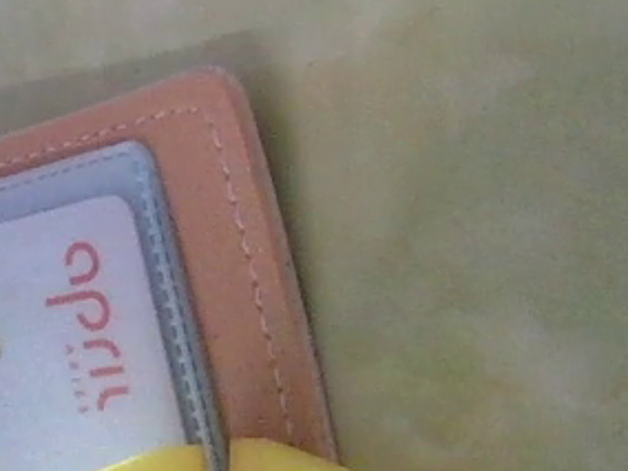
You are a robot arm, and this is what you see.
For my depth test, please say which of the spot at pixel (58, 348) and the spot at pixel (620, 410) is the farther object. Answer: the spot at pixel (58, 348)
From the viewpoint of this shot, is the spot at pixel (407, 354) under 50mm away? Answer yes or no. Answer: no
Compute the depth of the spot at pixel (102, 220) in camera coordinates. Answer: approximately 98mm
What distance separates the spot at pixel (472, 447) from the camera? Answer: approximately 84mm
How much distance separates the camera from the spot at pixel (257, 368)? Answer: approximately 94mm
